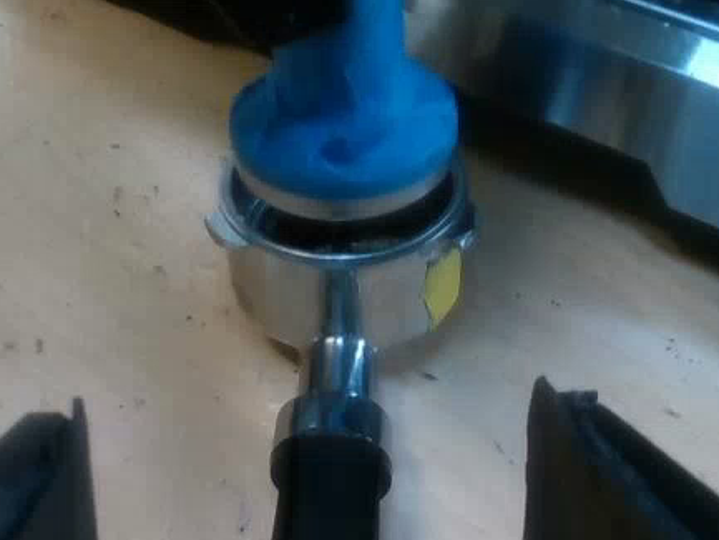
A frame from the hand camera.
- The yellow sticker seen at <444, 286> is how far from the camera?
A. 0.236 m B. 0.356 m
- A
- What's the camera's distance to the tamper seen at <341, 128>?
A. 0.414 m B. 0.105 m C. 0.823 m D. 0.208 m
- D
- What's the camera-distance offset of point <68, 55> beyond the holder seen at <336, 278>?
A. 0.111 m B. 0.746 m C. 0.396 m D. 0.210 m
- A
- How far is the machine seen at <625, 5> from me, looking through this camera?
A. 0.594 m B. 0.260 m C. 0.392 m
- B
